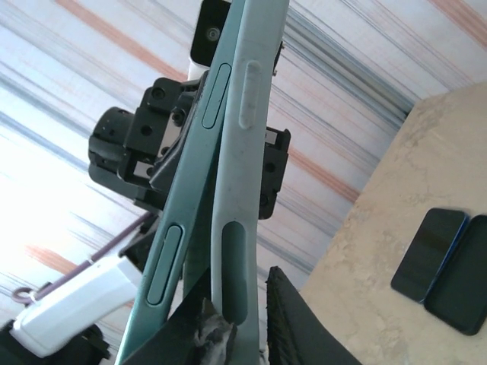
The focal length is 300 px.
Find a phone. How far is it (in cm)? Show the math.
Location: (435, 239)
Endpoints: (405, 295), (451, 210)
Size in pixels = √((451 - 405)² + (295 - 210)²) = 97 px
Physical size ≈ 14.4 cm
Depth = focal length × physical size / size in pixels = 300 × 14.4 / 97 = 44.5 cm
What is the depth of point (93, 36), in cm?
68.8
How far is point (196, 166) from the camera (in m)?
0.082
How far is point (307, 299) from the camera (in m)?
0.666
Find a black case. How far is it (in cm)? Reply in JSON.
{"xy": [457, 298], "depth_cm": 37.1}
